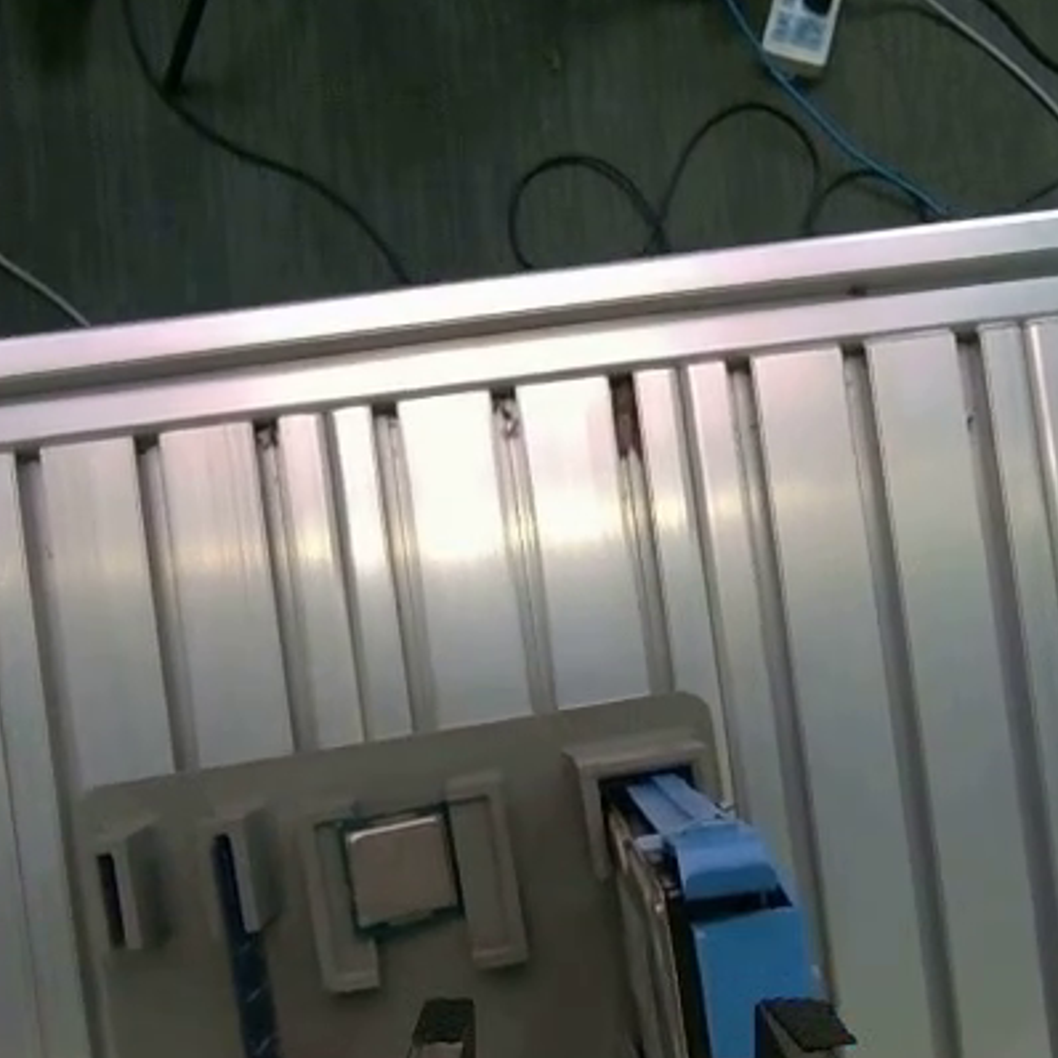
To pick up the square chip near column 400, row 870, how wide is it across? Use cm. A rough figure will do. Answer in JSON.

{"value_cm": 3}

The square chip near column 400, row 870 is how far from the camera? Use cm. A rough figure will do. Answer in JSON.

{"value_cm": 33}

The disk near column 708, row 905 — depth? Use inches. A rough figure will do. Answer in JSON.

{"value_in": 8}

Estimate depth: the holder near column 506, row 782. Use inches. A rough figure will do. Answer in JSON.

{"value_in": 13}

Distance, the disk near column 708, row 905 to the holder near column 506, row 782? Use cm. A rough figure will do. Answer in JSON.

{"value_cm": 15}

